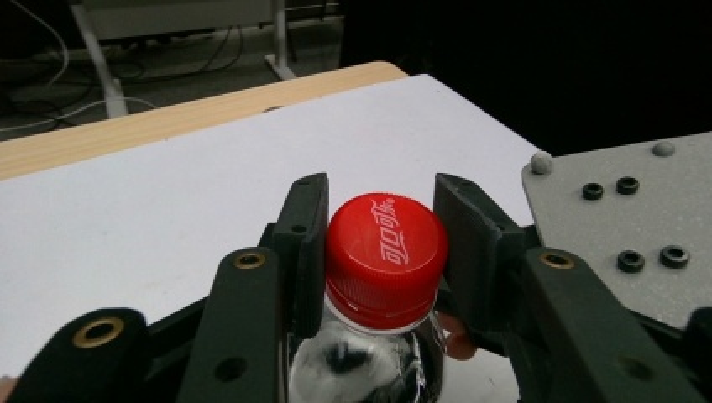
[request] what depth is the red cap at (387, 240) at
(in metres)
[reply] 0.095 metres
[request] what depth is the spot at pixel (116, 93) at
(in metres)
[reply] 1.454 metres
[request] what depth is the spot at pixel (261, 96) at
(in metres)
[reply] 0.519 metres
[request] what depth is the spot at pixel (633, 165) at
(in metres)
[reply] 0.086 metres
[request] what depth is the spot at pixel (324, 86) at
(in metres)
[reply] 0.557 metres
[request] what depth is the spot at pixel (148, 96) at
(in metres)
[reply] 1.542 metres
